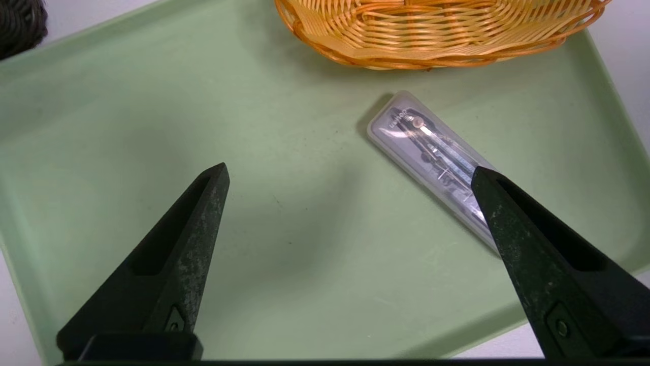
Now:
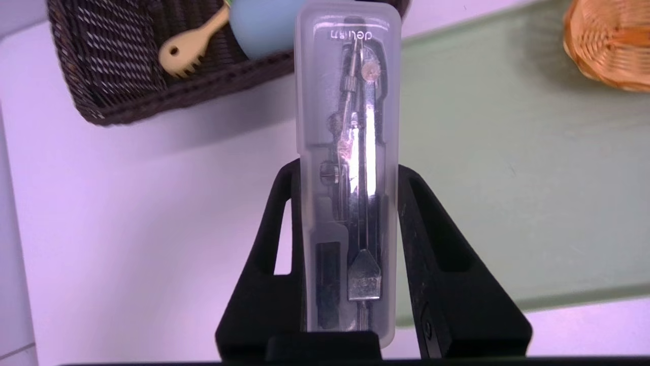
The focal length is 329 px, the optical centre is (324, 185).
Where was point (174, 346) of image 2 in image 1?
out of view
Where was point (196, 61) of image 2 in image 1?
out of view
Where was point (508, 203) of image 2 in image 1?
[278, 250]
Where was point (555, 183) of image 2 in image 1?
[336, 210]
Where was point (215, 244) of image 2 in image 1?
out of view
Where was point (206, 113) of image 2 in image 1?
out of view
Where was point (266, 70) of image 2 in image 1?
out of view
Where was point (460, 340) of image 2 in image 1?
on the gripper
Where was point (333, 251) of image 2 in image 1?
out of view
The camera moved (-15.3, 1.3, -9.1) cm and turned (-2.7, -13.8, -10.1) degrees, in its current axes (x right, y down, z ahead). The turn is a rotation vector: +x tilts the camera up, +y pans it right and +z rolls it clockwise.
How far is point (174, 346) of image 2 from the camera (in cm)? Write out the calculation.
Match in image 1: out of view, so can't triangulate
Estimated depth ≈ 36.8 cm
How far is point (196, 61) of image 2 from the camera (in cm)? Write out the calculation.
Match in image 1: out of view, so can't triangulate
Estimated depth ≈ 34.3 cm
